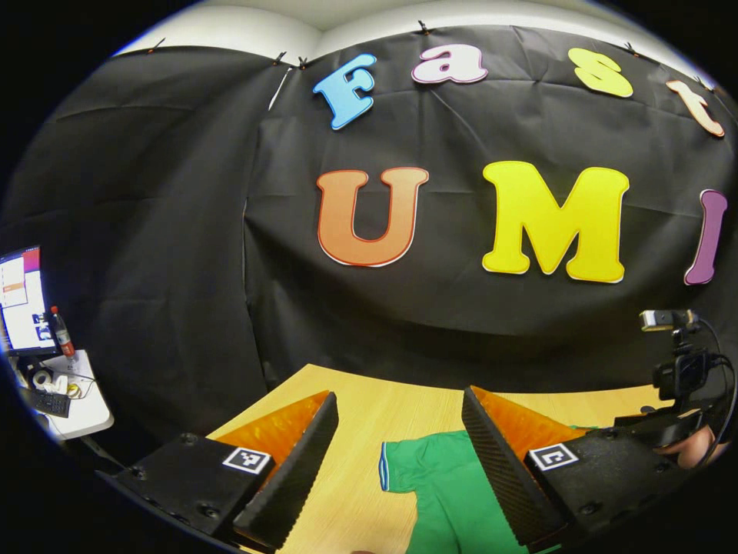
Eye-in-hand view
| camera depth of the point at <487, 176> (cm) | 43.8 |
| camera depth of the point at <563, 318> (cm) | 40.3 |
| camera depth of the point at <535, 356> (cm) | 45.2 |
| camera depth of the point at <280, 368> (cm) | 76.6 |
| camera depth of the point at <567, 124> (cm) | 30.6 |
